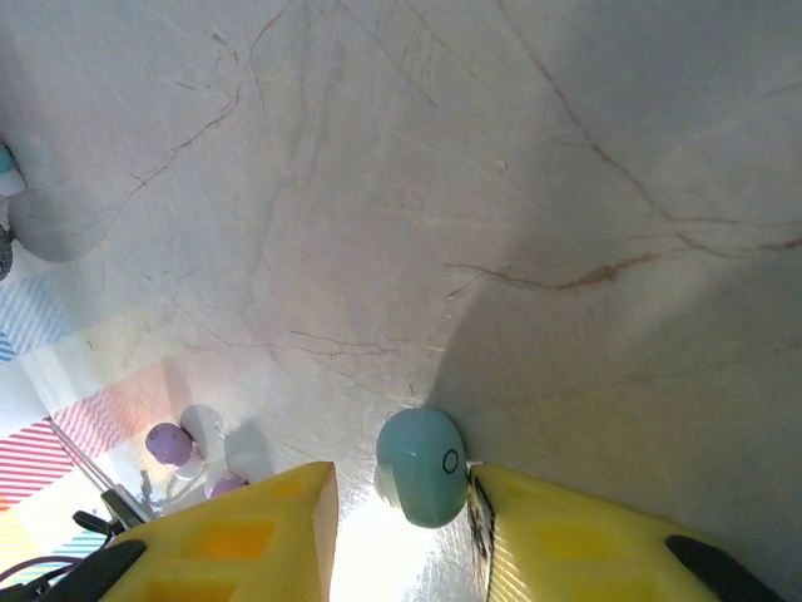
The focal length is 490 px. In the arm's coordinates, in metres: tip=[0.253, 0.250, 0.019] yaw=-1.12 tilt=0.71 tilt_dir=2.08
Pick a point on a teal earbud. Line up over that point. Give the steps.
Teal earbud: pixel (422, 467)
Spot straight below the gripper: (403, 488)
Offset right in the picture ≈ 0.005 m
Offset up in the picture ≈ 0.010 m
Picture right, in the arm's axes = (cos(yaw), sin(yaw)) = (cos(-1.12), sin(-1.12)) = (0.436, -0.900)
Picture up, in the arm's axes = (-sin(yaw), cos(yaw)) = (0.900, 0.436)
Move = offset right * picture right + offset up * picture up = 0.005 * (0.436, -0.900) + 0.010 * (0.900, 0.436) = (0.011, 0.000) m
Goal = tip + move = (0.253, 0.250) + (0.011, 0.000) = (0.264, 0.250) m
Length of the move = sqrt(0.011^2 + 0.000^2) = 0.011 m
Lined up before the move (within 0.02 m)? 0.011 < 0.02, so yes
